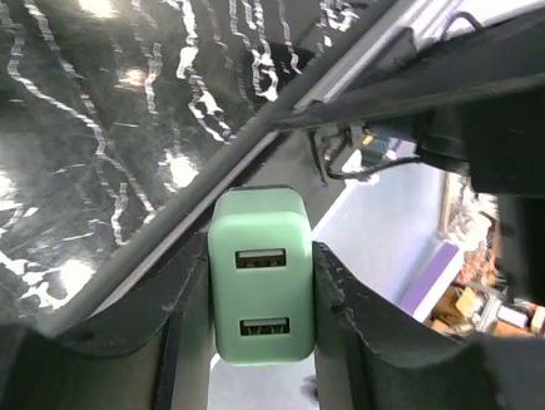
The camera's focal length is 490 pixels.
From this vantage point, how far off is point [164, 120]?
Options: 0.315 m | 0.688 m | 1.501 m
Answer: 0.315 m
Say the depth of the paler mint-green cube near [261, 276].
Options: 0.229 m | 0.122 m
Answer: 0.122 m
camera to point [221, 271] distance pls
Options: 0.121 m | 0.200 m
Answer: 0.121 m
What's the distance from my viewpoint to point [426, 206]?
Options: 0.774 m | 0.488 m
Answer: 0.774 m
